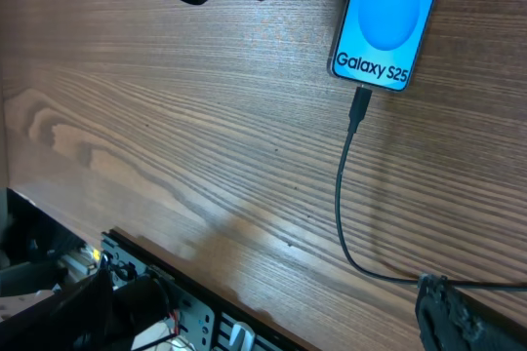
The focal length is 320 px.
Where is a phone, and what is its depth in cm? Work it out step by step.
Pixel: (378, 40)
Edge pixels: (339, 26), (419, 47)
Size in the image = √((419 − 339)² + (47 − 26)²) = 83 px
Physical size ≈ 6.2 cm
Distance = focal length × physical size / size in the image = 320 × 6.2 / 83 = 23.9 cm
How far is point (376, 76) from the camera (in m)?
0.246
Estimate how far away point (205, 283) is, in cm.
40.7
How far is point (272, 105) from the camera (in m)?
0.317
